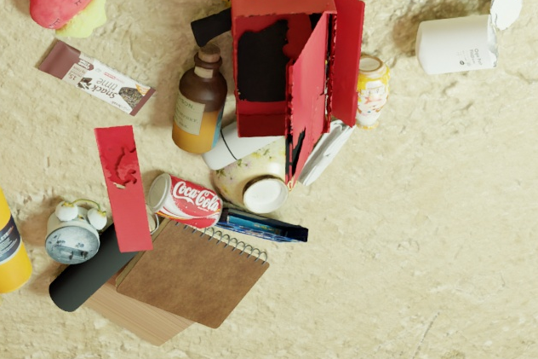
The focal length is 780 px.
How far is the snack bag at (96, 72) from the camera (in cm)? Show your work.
Edge pixels: (45, 52), (144, 104)
Actual span parallel to the image plane ≈ 15.3 cm
Span in pixels = √((144 - 45)² + (104 - 52)²) = 112 px
Depth = focal length · actual span / span in pixels = 780 · 15.3 / 112 = 106.6 cm
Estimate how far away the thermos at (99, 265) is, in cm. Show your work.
Edge pixels: (52, 301), (117, 239)
Actual span parallel to the image plane ≈ 14.3 cm
Span in pixels = √((117 - 52)² + (301 - 239)²) = 90 px
Depth = focal length · actual span / span in pixels = 780 · 14.3 / 90 = 123.9 cm
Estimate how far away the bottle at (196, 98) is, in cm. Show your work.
Edge pixels: (211, 43), (190, 153)
Actual span parallel to the image plane ≈ 15.4 cm
Span in pixels = √((211 - 190)² + (153 - 43)²) = 112 px
Depth = focal length · actual span / span in pixels = 780 · 15.4 / 112 = 107.2 cm
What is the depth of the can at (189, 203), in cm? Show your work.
Edge pixels: (149, 189), (220, 214)
Actual span parallel to the image plane ≈ 11.7 cm
Span in pixels = √((220 - 149)² + (214 - 189)²) = 75 px
Depth = focal length · actual span / span in pixels = 780 · 11.7 / 75 = 121.7 cm
